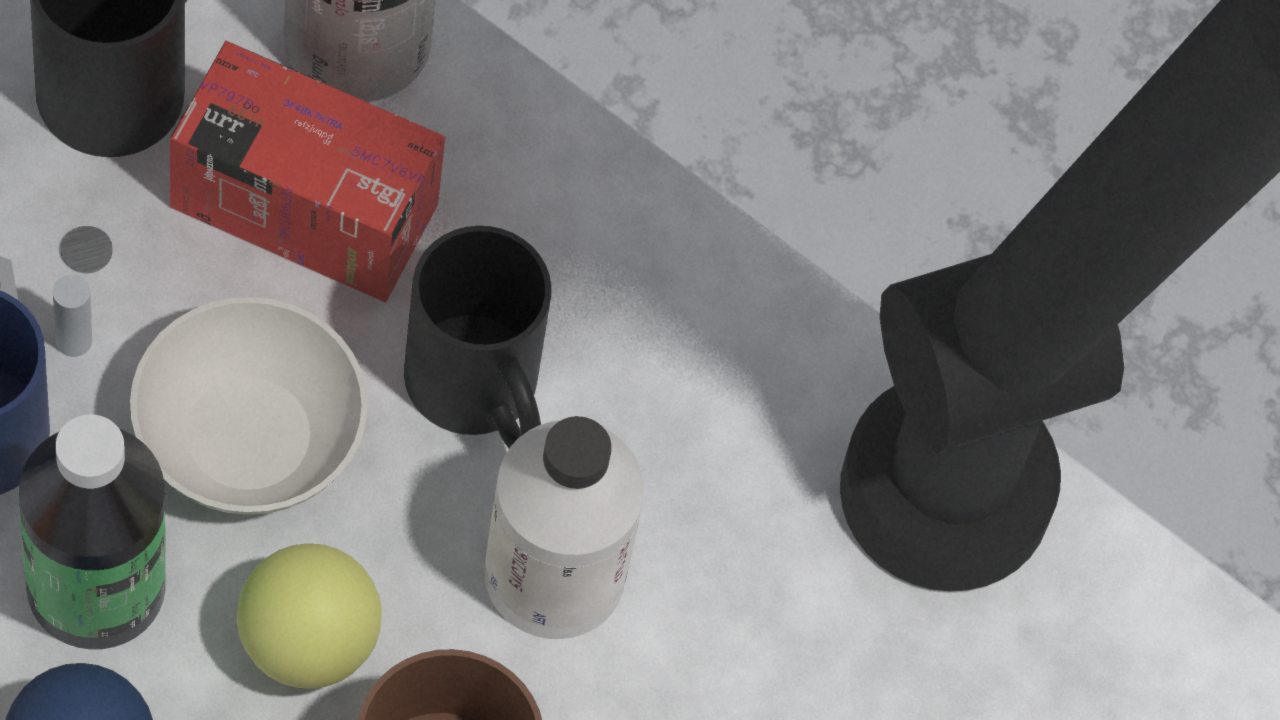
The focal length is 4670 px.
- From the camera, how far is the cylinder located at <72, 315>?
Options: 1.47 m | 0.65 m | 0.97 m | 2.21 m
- 2.21 m
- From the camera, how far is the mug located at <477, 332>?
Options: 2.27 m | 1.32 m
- 2.27 m
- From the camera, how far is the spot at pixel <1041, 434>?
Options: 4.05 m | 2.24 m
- 2.24 m
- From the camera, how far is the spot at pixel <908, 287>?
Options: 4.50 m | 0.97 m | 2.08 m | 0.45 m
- 2.08 m
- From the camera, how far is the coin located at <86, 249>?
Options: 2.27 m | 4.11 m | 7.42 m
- 2.27 m
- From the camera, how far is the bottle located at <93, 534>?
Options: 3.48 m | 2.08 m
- 2.08 m
